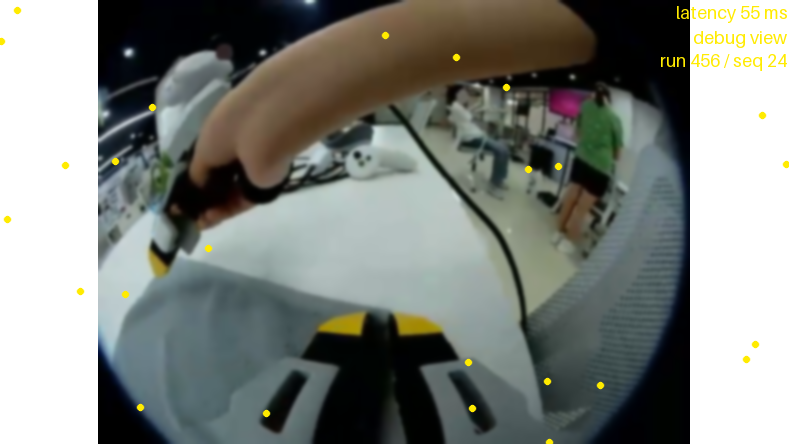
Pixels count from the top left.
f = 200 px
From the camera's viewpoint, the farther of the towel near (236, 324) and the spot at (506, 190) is the spot at (506, 190).
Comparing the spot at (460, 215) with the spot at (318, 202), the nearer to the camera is the spot at (460, 215).
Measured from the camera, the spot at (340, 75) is 5.3 cm away.
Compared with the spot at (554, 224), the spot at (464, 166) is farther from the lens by 135.8 cm.
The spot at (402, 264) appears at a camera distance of 17.3 cm.
